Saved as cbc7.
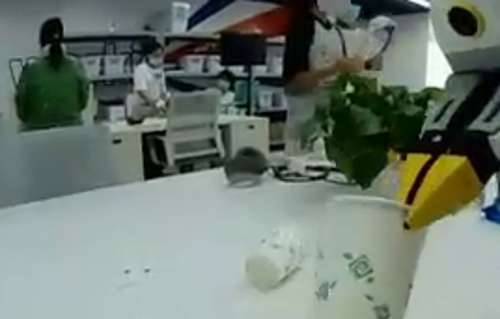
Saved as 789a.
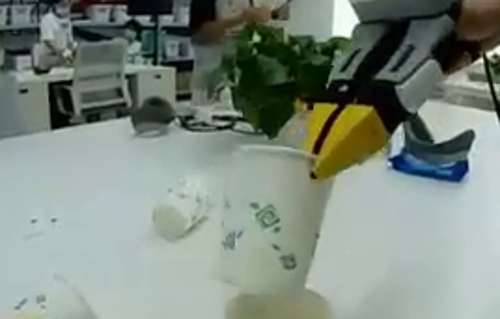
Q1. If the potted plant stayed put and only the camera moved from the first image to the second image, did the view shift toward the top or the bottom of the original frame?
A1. The bottom

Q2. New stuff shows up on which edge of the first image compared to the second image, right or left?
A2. Left

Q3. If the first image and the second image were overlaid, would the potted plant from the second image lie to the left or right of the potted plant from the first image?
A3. Left

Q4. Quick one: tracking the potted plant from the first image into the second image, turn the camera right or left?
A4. Left

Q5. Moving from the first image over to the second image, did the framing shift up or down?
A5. Down

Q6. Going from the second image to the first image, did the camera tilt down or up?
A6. Up

